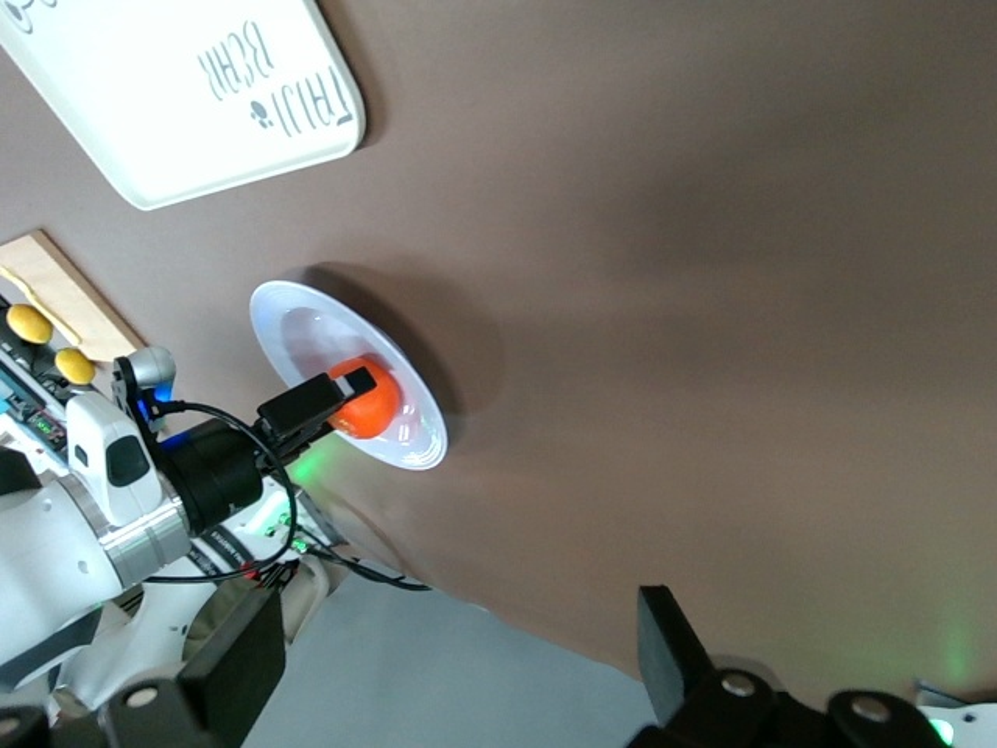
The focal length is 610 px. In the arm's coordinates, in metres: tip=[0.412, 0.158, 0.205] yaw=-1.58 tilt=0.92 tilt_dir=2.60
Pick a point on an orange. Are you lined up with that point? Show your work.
Orange: at (365, 416)
Spot straight below the gripper: (722, 217)
Error right in the picture ≈ -0.223 m
Error up in the picture ≈ -0.254 m
Picture right, in the arm's axes = (cos(yaw), sin(yaw)) = (cos(-1.58), sin(-1.58)) = (-0.009, -1.000)
Picture up, in the arm's axes = (-sin(yaw), cos(yaw)) = (1.000, -0.009)
Move = error right · picture right + error up · picture up = -0.223 · (-0.009, -1.000) + (-0.254) · (1.000, -0.009) = (-0.252, 0.225) m
New position = tip + move = (0.412, 0.158) + (-0.252, 0.225) = (0.160, 0.383) m
Length of the move = √((-0.252)² + 0.225²) = 0.338 m
Lined up (within 0.02 m)? 0.338 ≥ 0.02, so no
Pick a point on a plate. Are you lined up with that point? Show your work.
Plate: at (306, 331)
Spot straight below the gripper: (722, 217)
Error right in the picture ≈ -0.314 m
Error up in the picture ≈ -0.226 m
Picture right, in the arm's axes = (cos(yaw), sin(yaw)) = (cos(-1.58), sin(-1.58)) = (-0.009, -1.000)
Picture up, in the arm's axes = (-sin(yaw), cos(yaw)) = (1.000, -0.009)
Move = error right · picture right + error up · picture up = -0.314 · (-0.009, -1.000) + (-0.226) · (1.000, -0.009) = (-0.223, 0.316) m
New position = tip + move = (0.412, 0.158) + (-0.223, 0.316) = (0.189, 0.474) m
Length of the move = √((-0.223)² + 0.316²) = 0.387 m
Lined up (within 0.02 m)? 0.387 ≥ 0.02, so no
